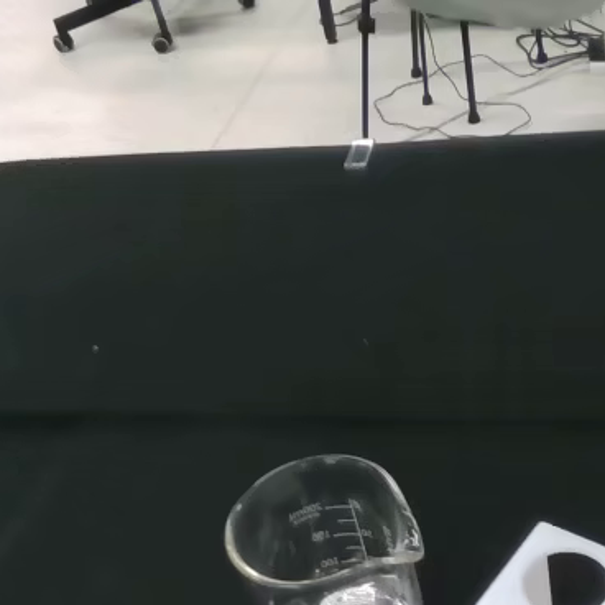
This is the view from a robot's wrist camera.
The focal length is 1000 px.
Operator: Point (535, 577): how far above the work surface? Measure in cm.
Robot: 8.2 cm
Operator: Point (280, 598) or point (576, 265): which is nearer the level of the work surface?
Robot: point (576, 265)
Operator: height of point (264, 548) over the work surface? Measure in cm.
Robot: 7.4 cm
